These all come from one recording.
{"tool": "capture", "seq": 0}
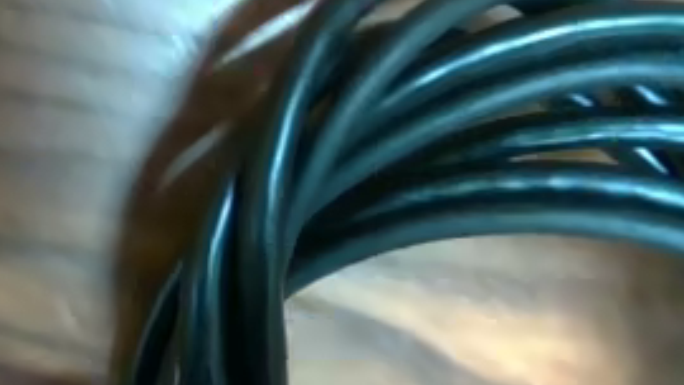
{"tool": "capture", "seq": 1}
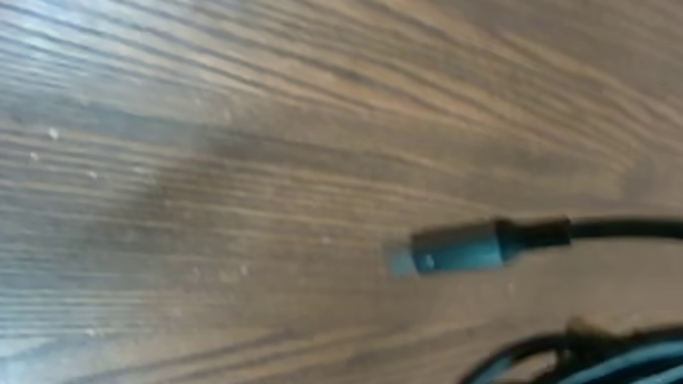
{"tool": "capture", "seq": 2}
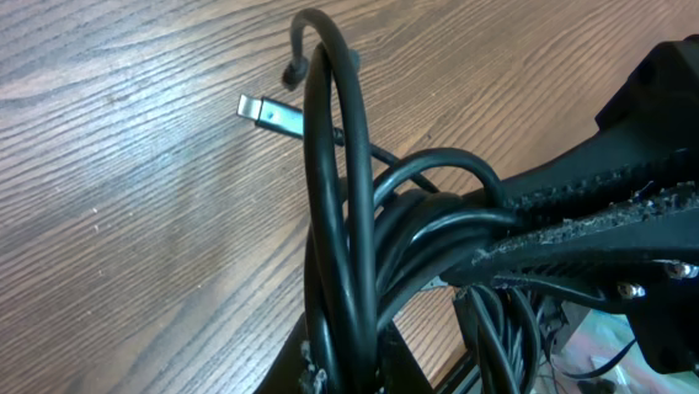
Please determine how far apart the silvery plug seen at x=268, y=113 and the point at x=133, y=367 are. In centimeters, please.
20.7 centimeters.
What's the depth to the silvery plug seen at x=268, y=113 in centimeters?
14.1 centimeters.
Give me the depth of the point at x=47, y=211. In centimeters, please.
23.4 centimeters.
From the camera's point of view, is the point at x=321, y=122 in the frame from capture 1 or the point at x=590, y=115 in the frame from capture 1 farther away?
The point at x=590, y=115 in the frame from capture 1.
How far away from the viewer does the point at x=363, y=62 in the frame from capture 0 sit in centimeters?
9.4 centimeters.
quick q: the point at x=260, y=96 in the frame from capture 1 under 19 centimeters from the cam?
No.
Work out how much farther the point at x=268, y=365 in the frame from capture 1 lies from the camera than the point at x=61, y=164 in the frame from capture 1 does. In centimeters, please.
7.7 centimeters.
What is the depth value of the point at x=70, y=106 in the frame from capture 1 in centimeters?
19.9 centimeters.
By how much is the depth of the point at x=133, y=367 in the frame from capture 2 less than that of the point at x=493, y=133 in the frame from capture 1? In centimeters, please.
6.8 centimeters.
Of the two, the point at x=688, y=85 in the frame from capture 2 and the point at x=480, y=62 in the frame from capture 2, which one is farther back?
The point at x=480, y=62 in the frame from capture 2.
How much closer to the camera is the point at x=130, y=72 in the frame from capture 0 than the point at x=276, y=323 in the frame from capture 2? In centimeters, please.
19.8 centimeters.
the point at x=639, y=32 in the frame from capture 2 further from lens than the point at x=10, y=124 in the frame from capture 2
Yes.
